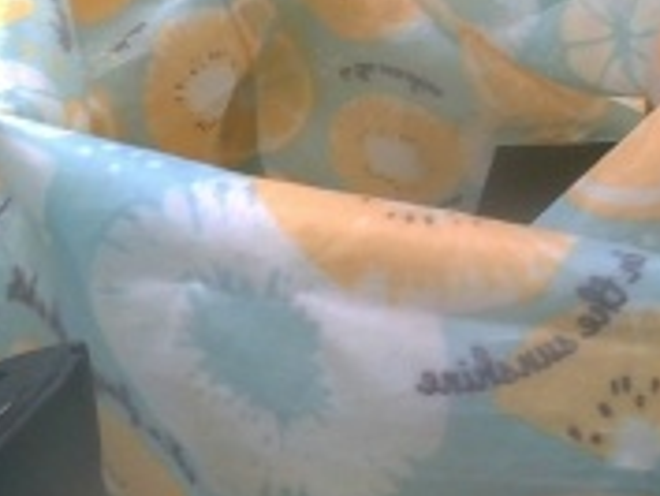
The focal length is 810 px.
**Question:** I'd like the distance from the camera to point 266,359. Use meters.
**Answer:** 0.10 m

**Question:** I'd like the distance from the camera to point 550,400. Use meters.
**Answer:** 0.10 m

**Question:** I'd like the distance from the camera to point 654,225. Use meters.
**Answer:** 0.11 m

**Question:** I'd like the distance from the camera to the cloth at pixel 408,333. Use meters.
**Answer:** 0.10 m

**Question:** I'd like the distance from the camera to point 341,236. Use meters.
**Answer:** 0.10 m

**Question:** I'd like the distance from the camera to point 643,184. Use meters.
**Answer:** 0.11 m

